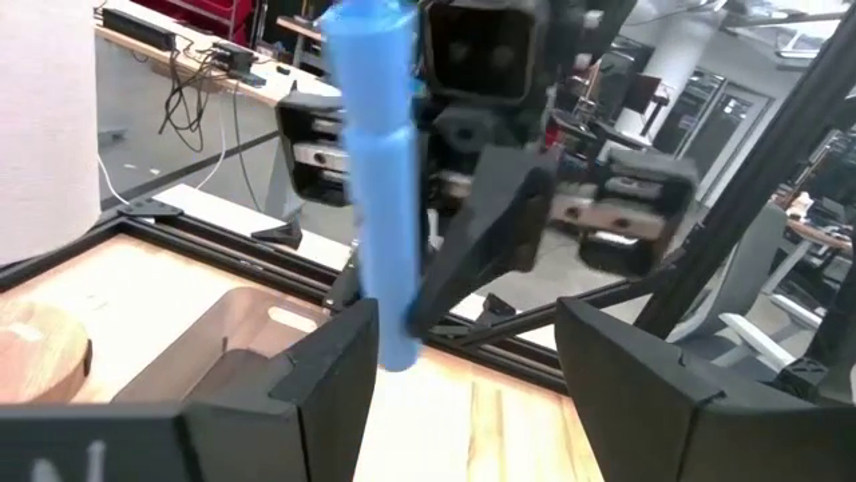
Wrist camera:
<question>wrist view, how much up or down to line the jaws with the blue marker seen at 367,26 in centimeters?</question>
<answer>6.7 cm up.</answer>
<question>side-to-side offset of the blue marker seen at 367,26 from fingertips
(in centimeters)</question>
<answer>2.3 cm left.</answer>
